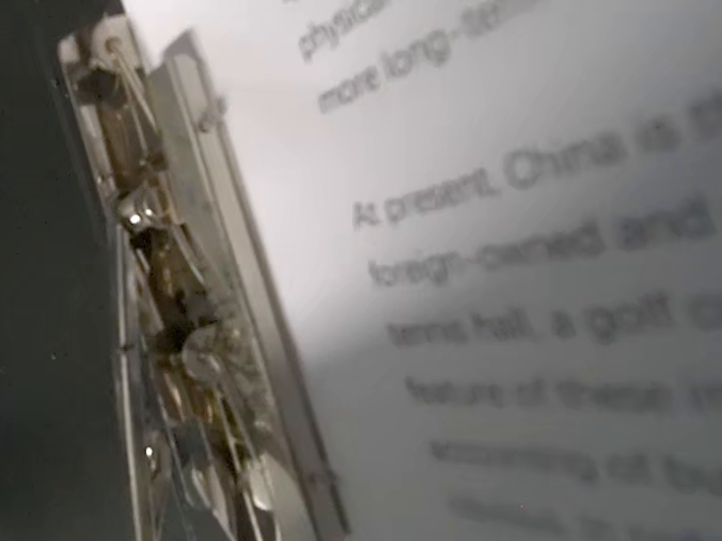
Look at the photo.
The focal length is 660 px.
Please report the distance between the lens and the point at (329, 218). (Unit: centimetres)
The camera is separated from the point at (329, 218) by 8.5 cm.
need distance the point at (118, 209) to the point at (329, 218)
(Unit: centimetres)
The point at (329, 218) lies at a distance from the point at (118, 209) of about 3.7 cm.
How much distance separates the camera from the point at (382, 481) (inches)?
The camera is separated from the point at (382, 481) by 3.8 in.
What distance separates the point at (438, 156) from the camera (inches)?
Looking through the camera, the point at (438, 156) is about 2.9 in away.
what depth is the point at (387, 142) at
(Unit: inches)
Seen from the camera, the point at (387, 142) lies at a depth of 3.0 in.
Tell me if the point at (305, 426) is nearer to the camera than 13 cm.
Yep.
